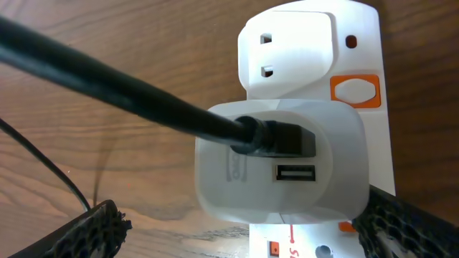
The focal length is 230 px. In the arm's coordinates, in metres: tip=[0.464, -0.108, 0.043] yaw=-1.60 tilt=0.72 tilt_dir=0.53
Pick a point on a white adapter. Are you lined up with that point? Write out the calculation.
White adapter: at (276, 165)
Going straight down, the gripper lands at: (226, 213)
Offset right in the image ≈ 0.021 m
Offset up in the image ≈ 0.020 m
Image right, in the arm's axes = (cos(yaw), sin(yaw)) = (cos(-1.60), sin(-1.60)) = (-0.029, -1.000)
Image up, in the arm's axes = (-sin(yaw), cos(yaw)) = (1.000, -0.029)
Move = offset right × image right + offset up × image up = 0.021 × (-0.029, -1.000) + 0.020 × (1.000, -0.029) = (0.019, -0.022) m
New position = tip + move = (0.464, -0.108) + (0.019, -0.022) = (0.483, -0.130) m
Length of the move = √(0.019² + (-0.022)²) = 0.029 m
Lined up (within 0.02 m)? 0.029 ≥ 0.02, so no
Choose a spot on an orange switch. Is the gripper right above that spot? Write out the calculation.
Orange switch: at (354, 91)
Going straight down, the gripper lands at: (226, 213)
Offset right in the image ≈ 0.051 m
Offset up in the image ≈ 0.054 m
Image right, in the arm's axes = (cos(yaw), sin(yaw)) = (cos(-1.60), sin(-1.60)) = (-0.029, -1.000)
Image up, in the arm's axes = (-sin(yaw), cos(yaw)) = (1.000, -0.029)
Move = offset right × image right + offset up × image up = 0.051 × (-0.029, -1.000) + 0.054 × (1.000, -0.029) = (0.053, -0.053) m
New position = tip + move = (0.464, -0.108) + (0.053, -0.053) = (0.517, -0.161) m
Length of the move = √(0.053² + (-0.053)²) = 0.075 m
Lined up (within 0.02 m)? 0.075 ≥ 0.02, so no
